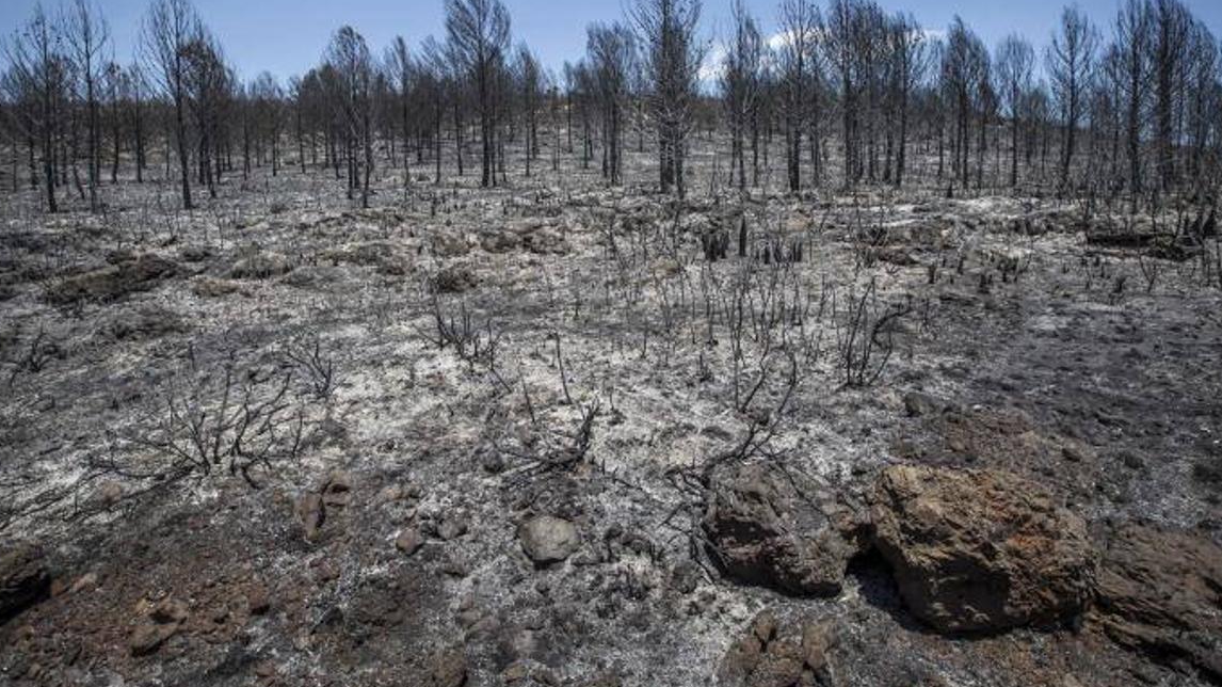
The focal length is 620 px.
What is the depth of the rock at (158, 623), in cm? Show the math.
Edge pixels: (130, 653), (186, 603)
True size ≈ 36.3 cm
Size in the image = √((186 - 130)² + (653 - 603)²) = 75 px
Distance from the camera = focal length · true size / size in the image = 620 · 36.3 / 75 = 300.1 cm
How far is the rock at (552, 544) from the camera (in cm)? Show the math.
Edge pixels: (519, 541), (580, 541)
True size ≈ 34.1 cm
Size in the image = 580 - 519 = 61 px
Distance from the camera = focal length · true size / size in the image = 620 · 34.1 / 61 = 346.6 cm
